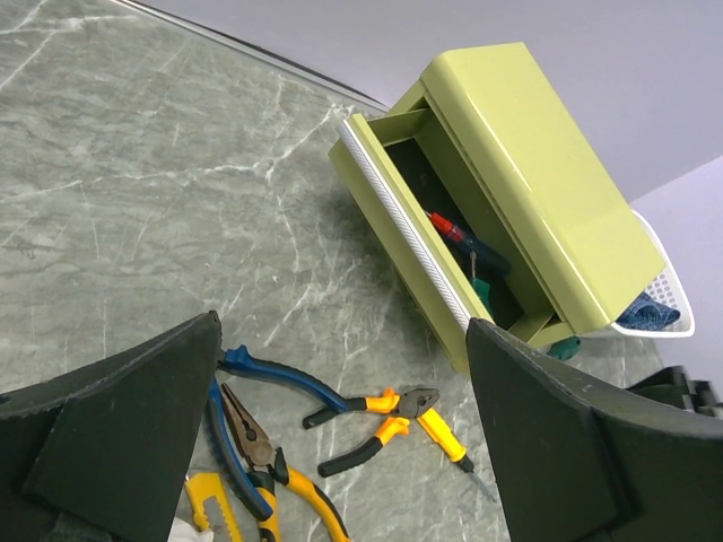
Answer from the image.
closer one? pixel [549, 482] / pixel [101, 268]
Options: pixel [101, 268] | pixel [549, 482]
pixel [549, 482]

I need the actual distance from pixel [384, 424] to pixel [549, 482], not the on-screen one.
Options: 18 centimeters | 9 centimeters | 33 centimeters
33 centimeters

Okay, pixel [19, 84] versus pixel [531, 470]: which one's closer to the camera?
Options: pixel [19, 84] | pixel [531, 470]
pixel [531, 470]

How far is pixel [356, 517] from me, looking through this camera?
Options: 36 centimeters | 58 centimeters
36 centimeters

